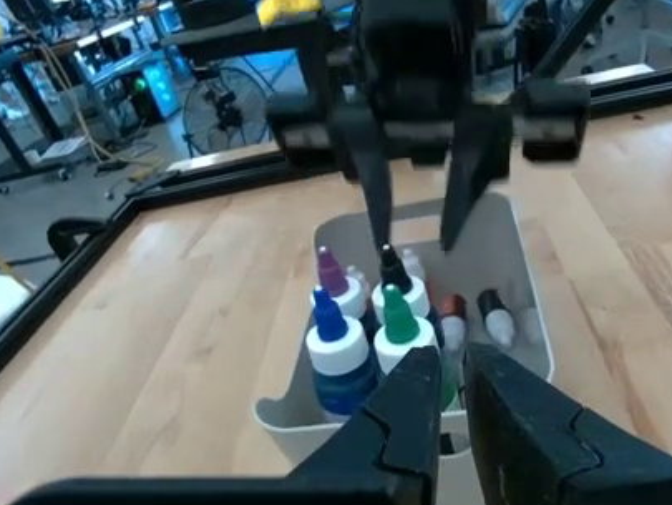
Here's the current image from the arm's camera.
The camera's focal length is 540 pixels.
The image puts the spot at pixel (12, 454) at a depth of 39.8 centimetres.
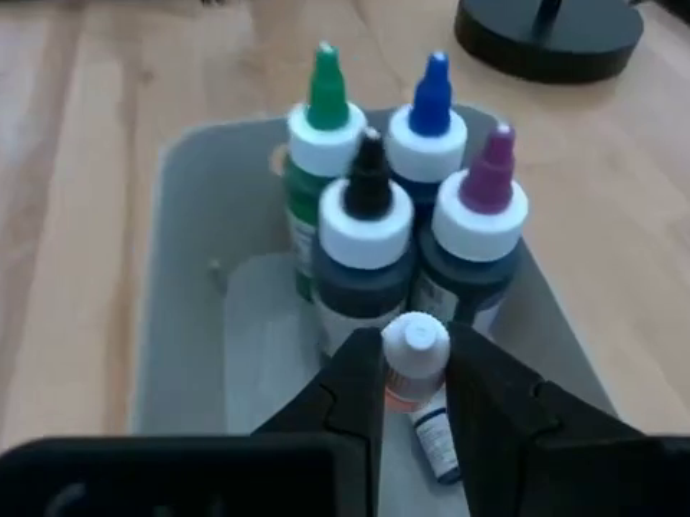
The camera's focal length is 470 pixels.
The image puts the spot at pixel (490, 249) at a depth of 13.8 centimetres.
